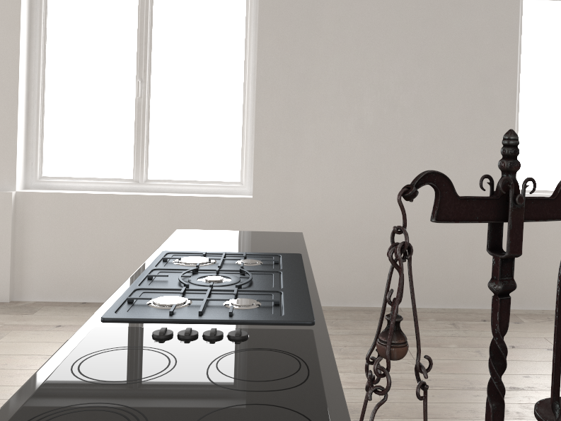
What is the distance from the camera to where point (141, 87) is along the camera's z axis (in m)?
4.92

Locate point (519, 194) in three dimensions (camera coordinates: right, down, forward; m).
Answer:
(0.30, -0.02, 0.78)

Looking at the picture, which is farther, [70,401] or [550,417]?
[70,401]

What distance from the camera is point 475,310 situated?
4927mm

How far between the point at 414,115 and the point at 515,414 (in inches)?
94.0

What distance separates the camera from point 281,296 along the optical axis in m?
1.82

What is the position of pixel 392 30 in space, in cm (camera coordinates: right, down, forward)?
(87, -140, 470)

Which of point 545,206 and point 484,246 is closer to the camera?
point 545,206

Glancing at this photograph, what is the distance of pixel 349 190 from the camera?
192 inches

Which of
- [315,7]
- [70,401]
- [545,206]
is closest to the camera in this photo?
[545,206]

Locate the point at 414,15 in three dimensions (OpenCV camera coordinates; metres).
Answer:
(1.05, -1.51, 4.69)

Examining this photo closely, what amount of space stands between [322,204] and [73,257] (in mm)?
1933

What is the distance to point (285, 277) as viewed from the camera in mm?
2014

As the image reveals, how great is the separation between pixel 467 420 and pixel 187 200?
2.64 m

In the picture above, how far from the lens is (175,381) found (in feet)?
3.94

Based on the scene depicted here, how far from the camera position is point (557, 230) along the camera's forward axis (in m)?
4.92

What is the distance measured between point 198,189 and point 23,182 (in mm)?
1345

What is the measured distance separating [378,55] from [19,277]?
3223 mm

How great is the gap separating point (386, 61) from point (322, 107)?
611 mm

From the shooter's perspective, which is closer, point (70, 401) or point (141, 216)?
point (70, 401)

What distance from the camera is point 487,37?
4.72 metres

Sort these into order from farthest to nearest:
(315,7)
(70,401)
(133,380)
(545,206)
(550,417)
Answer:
1. (315,7)
2. (133,380)
3. (70,401)
4. (550,417)
5. (545,206)

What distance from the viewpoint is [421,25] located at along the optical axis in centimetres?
470
